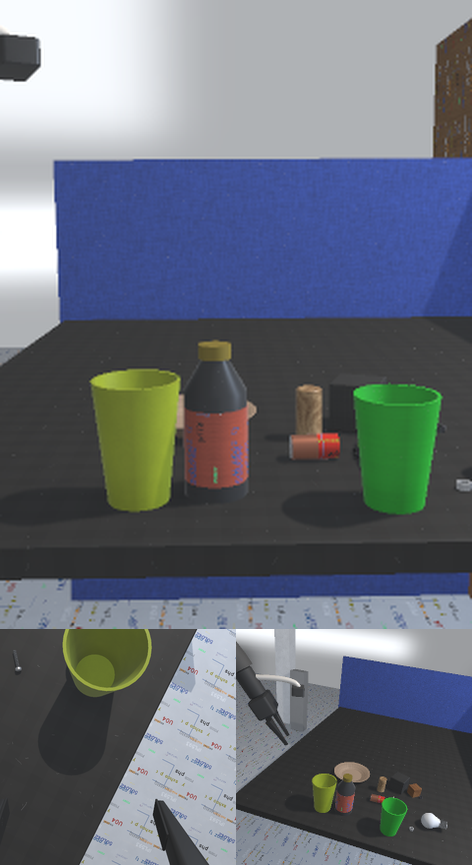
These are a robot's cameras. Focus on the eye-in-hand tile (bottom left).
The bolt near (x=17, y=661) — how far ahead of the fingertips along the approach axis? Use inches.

10.4

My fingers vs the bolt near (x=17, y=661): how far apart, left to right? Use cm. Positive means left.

+8.1

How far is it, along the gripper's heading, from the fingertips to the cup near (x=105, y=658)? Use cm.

27.5

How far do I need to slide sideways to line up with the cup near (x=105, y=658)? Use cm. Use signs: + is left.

-2.9

